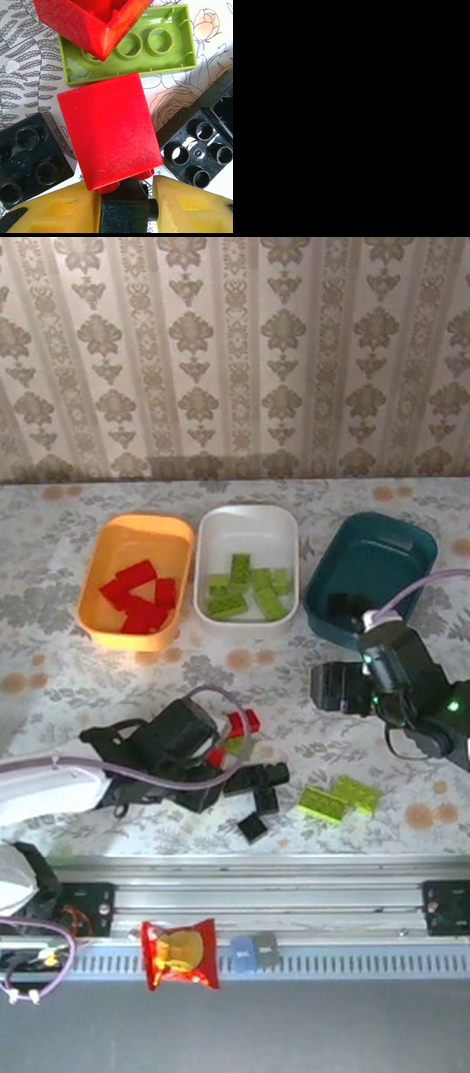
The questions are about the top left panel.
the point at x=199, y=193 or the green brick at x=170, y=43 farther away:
The green brick at x=170, y=43
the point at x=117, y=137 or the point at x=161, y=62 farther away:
The point at x=161, y=62
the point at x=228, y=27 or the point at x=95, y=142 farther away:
The point at x=228, y=27
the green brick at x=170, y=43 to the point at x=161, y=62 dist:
0.4 inches
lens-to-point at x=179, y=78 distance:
4.2 inches
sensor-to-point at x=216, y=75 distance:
4.3 inches
